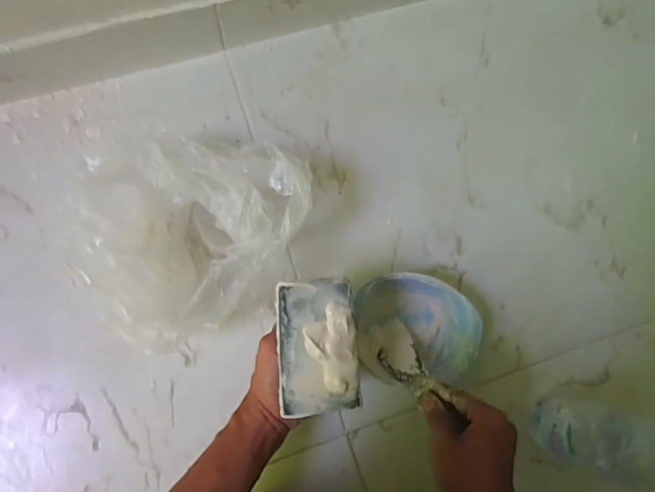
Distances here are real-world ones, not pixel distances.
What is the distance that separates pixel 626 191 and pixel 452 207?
0.769 feet

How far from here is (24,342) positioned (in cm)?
52.9

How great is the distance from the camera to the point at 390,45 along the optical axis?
24.07 inches

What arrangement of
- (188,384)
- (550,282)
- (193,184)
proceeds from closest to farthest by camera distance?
1. (193,184)
2. (188,384)
3. (550,282)

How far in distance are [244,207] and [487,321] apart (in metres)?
0.327

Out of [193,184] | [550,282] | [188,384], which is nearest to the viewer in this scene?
[193,184]

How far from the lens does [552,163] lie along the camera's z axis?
0.617m

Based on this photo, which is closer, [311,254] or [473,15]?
[311,254]

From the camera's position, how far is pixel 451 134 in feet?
1.997

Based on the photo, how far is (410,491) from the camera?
54.8cm

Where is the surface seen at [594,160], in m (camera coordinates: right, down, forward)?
(0.348, -0.111, 0.623)

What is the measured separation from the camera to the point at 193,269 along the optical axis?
0.518 metres

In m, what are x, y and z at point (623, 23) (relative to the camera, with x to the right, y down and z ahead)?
(0.403, -0.303, 0.652)

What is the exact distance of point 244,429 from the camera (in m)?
0.450

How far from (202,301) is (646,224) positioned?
0.563 m

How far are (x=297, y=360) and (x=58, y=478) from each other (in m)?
0.303

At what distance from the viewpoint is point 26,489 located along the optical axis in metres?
0.506

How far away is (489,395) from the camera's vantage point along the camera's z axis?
0.571m

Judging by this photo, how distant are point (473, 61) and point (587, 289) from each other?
328 mm

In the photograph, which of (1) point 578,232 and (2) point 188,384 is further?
(1) point 578,232

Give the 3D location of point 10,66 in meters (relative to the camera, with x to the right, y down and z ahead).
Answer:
(-0.334, -0.189, 0.504)

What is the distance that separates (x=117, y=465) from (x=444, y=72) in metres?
0.603

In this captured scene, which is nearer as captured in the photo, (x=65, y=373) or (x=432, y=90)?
(x=65, y=373)
